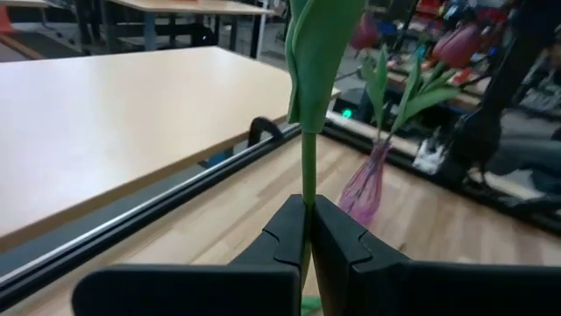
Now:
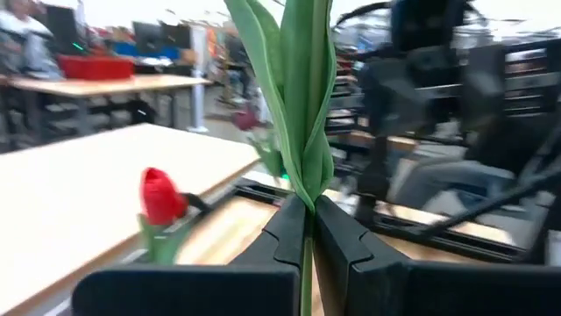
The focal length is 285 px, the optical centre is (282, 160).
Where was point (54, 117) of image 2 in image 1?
[122, 32]
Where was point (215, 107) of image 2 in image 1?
[273, 44]
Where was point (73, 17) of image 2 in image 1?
out of view
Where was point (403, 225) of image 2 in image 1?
[497, 194]
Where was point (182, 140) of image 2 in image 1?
[250, 67]
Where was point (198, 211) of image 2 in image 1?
[271, 139]
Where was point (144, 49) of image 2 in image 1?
out of view
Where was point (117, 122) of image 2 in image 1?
[177, 45]
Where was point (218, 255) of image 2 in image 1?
[292, 186]
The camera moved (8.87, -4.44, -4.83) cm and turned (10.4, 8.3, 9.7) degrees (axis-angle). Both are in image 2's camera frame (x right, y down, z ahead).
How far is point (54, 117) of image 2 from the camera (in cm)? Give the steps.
Match in image 1: (122, 32)
Lens distortion: small
Without the rotation = (122, 32) rotated by (-10.4, -8.3, -9.7) degrees = (57, 113)
Shift in y = 113 - 117 = -4 px, too small to triangulate
Estimated depth: about 290.3 cm
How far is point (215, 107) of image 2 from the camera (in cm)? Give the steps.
Match in image 1: (273, 44)
Lens distortion: small
Without the rotation = (273, 44) rotated by (-10.4, -8.3, -9.7) degrees = (218, 105)
Shift in x = 218 - 215 = 3 px, too small to triangulate
Estimated depth: about 567.6 cm
